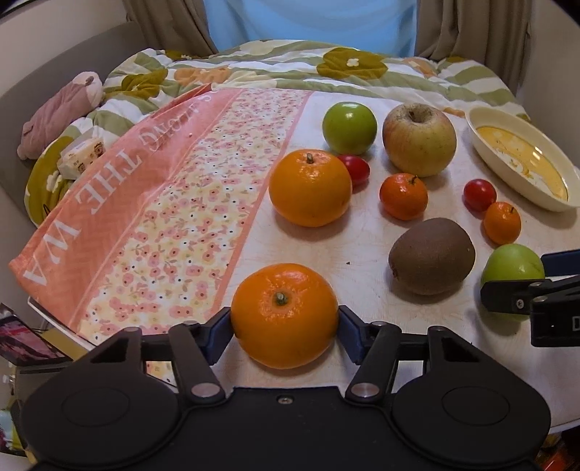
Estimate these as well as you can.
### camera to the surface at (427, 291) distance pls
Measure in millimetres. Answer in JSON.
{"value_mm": 154}

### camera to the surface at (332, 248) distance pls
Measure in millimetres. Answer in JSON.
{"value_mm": 197}

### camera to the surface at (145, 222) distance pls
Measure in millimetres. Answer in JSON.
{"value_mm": 226}

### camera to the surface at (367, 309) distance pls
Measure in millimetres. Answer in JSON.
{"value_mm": 168}

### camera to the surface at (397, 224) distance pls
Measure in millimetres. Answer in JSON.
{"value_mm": 205}

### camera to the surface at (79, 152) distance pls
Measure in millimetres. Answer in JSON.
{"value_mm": 561}

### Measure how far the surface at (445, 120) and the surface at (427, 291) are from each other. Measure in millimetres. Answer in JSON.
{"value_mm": 157}

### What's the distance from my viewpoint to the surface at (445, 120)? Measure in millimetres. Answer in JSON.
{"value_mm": 191}

